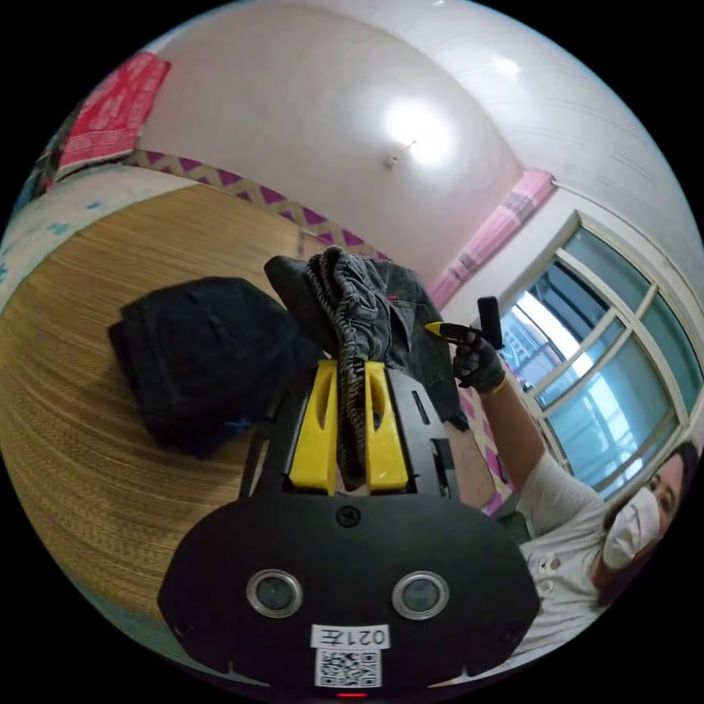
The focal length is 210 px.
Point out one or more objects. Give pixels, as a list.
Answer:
- mat (80,411)
- washed grey denim jeans (367,307)
- folded black garment (201,359)

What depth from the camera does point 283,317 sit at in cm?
40.3
